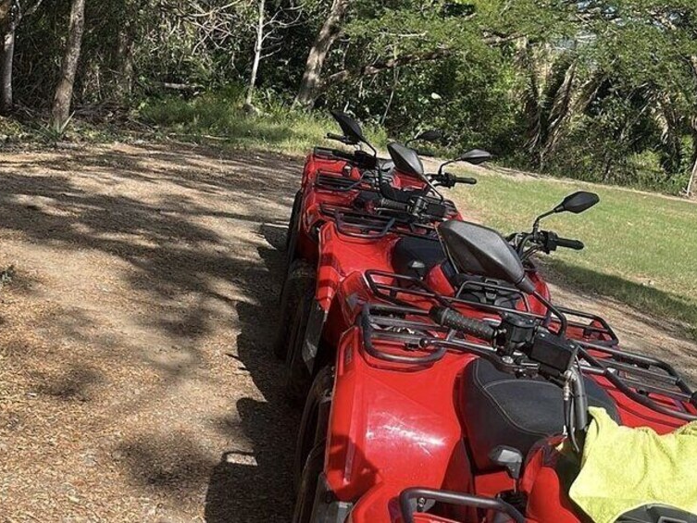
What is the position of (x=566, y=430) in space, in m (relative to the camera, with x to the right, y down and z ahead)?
(0.44, 0.34, 1.77)

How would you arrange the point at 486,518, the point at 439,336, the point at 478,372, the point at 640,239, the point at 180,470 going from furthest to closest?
the point at 640,239 → the point at 180,470 → the point at 439,336 → the point at 478,372 → the point at 486,518

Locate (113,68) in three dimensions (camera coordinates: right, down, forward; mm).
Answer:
(-4542, -3738, 16742)

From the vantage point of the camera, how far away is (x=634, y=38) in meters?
20.8

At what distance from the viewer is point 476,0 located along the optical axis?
18879 mm

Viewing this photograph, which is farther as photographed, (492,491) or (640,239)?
(640,239)

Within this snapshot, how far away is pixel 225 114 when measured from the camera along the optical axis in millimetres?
18563

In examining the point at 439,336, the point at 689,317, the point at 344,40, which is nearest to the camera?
the point at 439,336

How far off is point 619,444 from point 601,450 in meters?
0.04

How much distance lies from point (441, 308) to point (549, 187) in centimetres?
1936

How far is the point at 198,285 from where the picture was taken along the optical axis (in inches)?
230

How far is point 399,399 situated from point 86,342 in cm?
242

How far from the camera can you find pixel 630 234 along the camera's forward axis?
14.7 meters

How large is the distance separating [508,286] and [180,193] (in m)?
6.70

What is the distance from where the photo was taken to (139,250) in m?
6.42

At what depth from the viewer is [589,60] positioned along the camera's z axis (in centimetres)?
2204

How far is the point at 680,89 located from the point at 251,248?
19974 mm

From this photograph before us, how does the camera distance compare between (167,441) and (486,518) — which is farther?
(167,441)

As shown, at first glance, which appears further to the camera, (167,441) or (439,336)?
(167,441)

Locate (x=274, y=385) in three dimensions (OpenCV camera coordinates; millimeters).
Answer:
(-370, 619, 4336)

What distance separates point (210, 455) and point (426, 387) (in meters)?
1.34

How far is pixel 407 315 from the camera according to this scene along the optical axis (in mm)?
3026

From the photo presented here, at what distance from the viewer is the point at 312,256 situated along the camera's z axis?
4.86 meters
